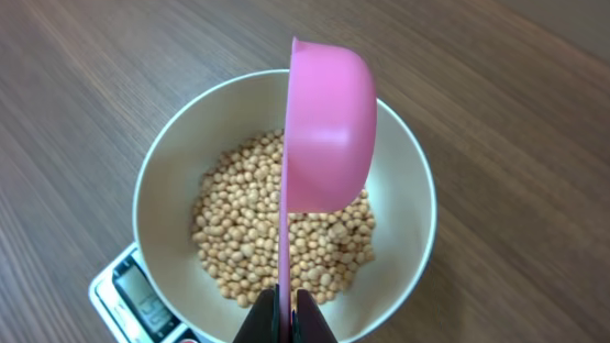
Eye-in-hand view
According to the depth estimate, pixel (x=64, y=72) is 0.36 m from the camera.
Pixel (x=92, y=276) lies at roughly 0.28 m from the camera.
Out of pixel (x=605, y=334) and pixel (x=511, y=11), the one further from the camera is pixel (x=511, y=11).
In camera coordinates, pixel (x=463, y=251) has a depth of 0.29 m.
